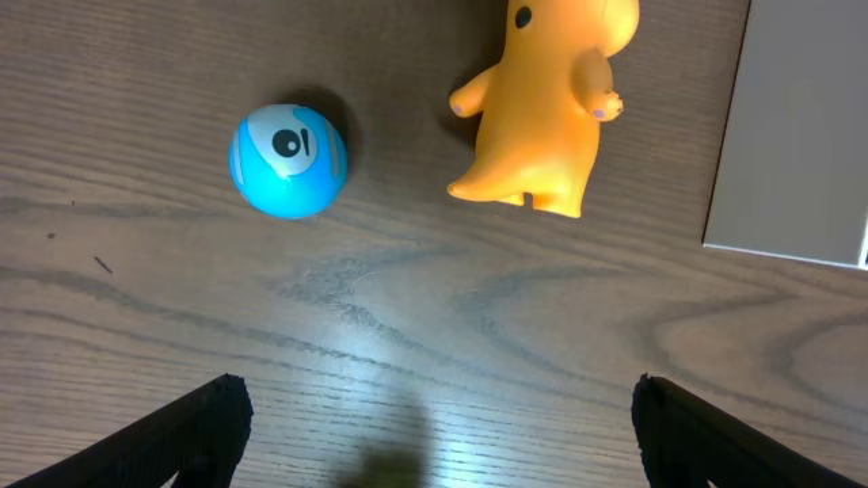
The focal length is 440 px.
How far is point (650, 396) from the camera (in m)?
0.086
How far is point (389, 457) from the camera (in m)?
0.283
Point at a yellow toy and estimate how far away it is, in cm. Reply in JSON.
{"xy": [544, 96], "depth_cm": 20.6}
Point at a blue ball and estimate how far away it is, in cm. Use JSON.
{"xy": [288, 151], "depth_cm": 20.5}
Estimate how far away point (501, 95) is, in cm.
22.3
